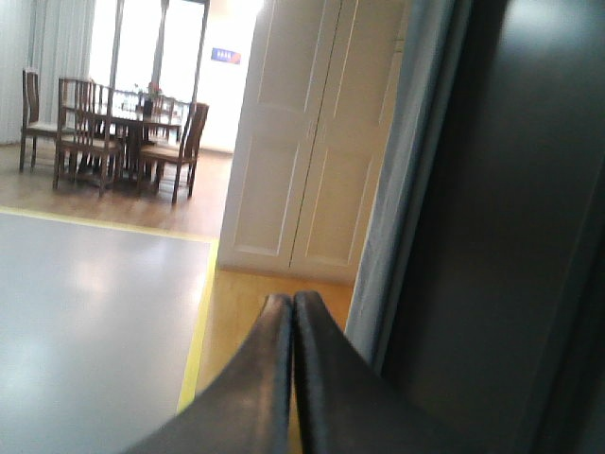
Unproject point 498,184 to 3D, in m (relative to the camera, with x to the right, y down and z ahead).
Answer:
(0.360, -0.040, 0.829)

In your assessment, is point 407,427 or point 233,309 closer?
point 407,427

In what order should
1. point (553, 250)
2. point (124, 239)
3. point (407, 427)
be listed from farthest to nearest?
point (124, 239)
point (553, 250)
point (407, 427)

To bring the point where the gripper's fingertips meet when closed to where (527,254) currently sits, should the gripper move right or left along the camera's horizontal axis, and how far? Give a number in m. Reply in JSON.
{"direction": "right", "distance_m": 0.360}

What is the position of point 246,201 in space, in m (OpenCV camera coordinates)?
(-0.296, -0.033, 2.778)

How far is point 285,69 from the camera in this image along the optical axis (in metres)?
2.637

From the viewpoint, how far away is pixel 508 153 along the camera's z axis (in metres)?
0.813

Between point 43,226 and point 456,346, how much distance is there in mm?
3040

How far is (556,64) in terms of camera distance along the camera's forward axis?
703 mm

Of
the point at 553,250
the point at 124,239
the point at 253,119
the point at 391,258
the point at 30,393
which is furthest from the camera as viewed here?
the point at 124,239

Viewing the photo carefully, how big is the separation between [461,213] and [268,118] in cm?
188.0

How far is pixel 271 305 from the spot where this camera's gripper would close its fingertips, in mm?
15

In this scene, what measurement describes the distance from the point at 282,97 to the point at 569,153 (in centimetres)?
213.1

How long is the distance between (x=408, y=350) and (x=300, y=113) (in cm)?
185.6

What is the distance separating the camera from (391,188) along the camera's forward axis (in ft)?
3.666

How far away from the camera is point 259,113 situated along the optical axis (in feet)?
8.747

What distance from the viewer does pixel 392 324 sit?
3.837 ft

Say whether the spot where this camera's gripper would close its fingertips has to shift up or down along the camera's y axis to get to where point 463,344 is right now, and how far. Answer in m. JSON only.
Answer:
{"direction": "down", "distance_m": 0.222}

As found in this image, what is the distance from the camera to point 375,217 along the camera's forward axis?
117.7 cm

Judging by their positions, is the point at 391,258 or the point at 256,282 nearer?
the point at 391,258

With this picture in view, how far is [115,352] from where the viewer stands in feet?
6.236

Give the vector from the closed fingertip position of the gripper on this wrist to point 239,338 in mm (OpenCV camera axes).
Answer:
(-260, 577, 2032)

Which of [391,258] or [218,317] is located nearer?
[391,258]

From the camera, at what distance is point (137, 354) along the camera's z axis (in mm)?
1917

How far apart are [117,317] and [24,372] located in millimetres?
515

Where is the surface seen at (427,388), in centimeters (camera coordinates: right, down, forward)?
(27.2, 37.4, 96.5)

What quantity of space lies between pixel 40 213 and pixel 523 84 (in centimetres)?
346.7
